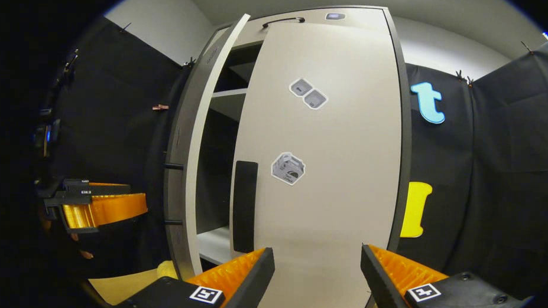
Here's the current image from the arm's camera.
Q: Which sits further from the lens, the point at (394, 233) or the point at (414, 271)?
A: the point at (394, 233)
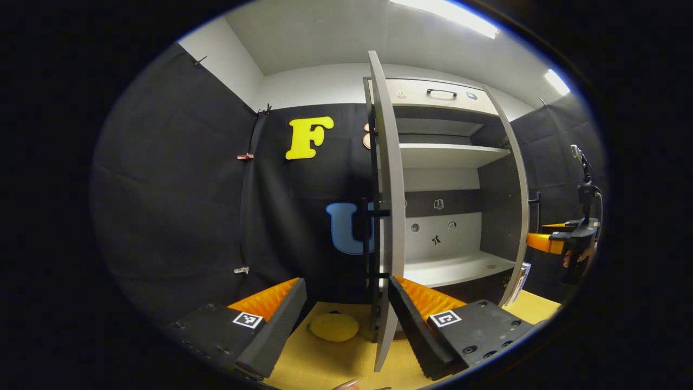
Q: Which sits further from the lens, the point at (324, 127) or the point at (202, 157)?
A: the point at (324, 127)
